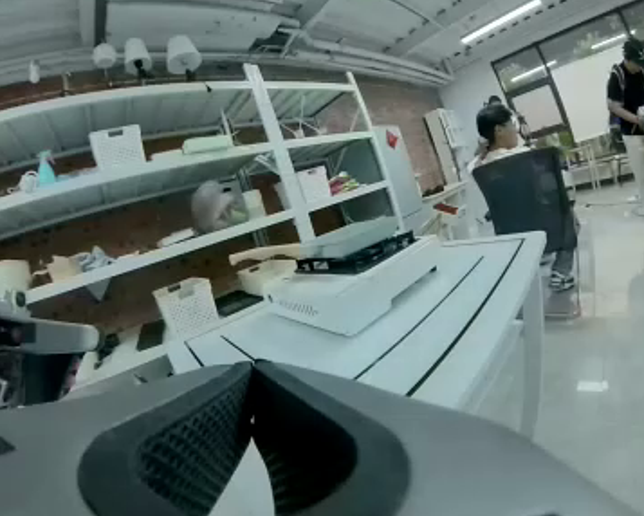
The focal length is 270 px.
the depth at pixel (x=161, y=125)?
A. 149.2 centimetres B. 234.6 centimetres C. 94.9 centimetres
A.
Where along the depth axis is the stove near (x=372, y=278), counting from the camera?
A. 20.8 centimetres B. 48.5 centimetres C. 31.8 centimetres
B.
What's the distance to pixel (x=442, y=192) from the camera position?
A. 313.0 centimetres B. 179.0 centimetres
A.
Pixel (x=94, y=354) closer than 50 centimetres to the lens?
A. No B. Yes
A.
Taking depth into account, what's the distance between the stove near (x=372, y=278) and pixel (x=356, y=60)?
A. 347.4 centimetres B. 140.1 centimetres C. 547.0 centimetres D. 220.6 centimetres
A.
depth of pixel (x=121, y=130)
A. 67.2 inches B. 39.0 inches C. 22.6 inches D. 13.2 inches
B.
